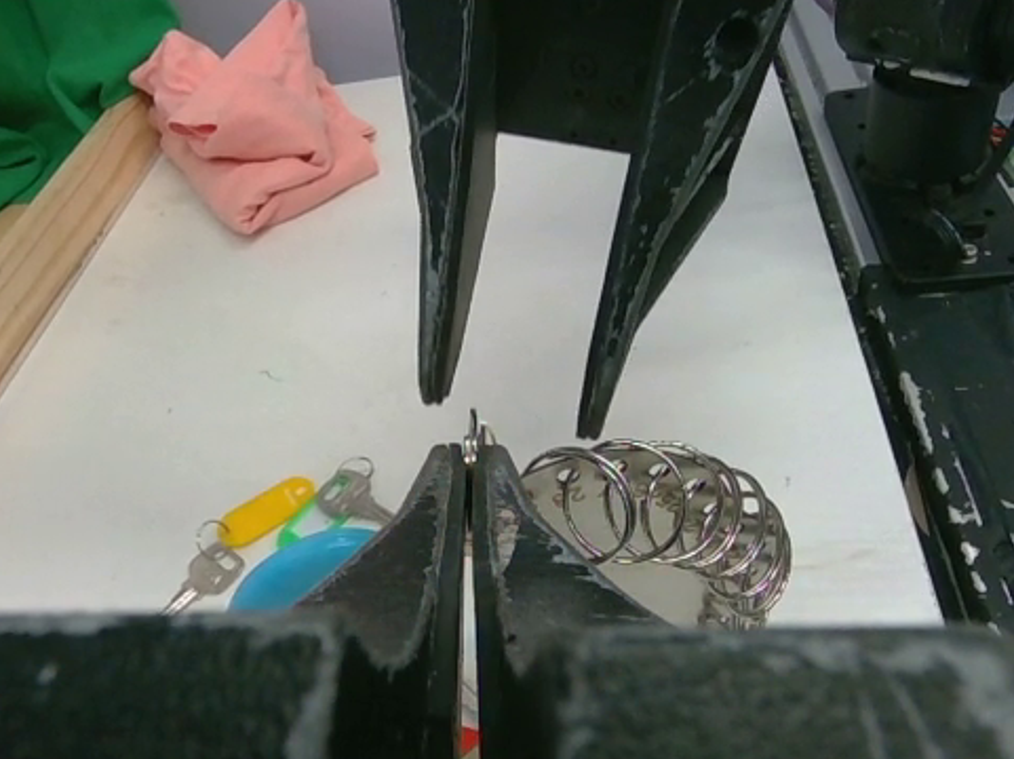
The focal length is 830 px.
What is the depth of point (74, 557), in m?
0.39
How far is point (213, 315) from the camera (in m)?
0.51
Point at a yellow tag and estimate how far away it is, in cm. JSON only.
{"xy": [281, 502], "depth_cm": 38.5}
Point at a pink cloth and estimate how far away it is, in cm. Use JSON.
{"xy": [251, 123], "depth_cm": 55.9}
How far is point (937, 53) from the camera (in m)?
0.37
